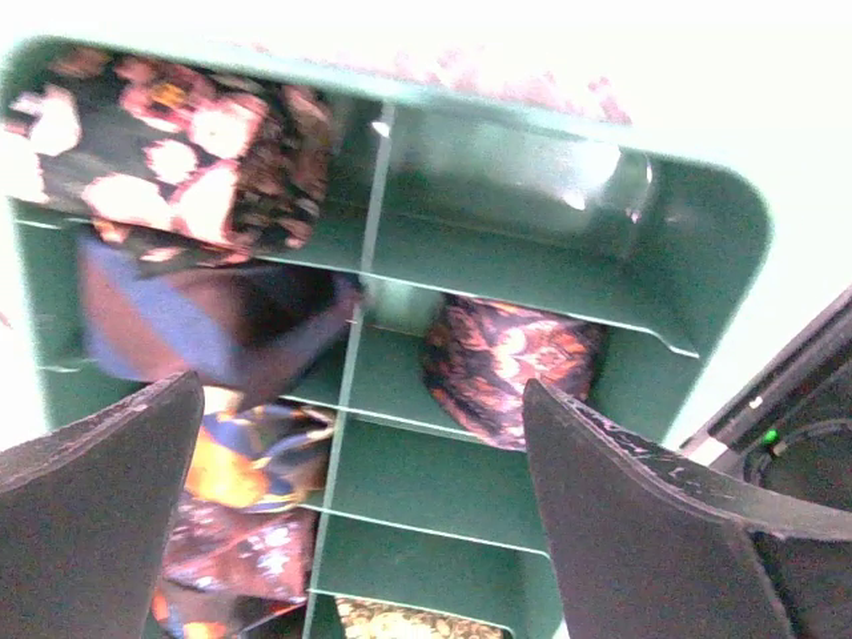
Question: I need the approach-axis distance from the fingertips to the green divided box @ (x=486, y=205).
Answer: Approximately 4.6 in.

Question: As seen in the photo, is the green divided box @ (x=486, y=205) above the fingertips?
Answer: Yes.

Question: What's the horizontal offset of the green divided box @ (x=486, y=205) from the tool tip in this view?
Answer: 1.9 in right.

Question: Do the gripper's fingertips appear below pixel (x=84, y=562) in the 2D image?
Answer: No.

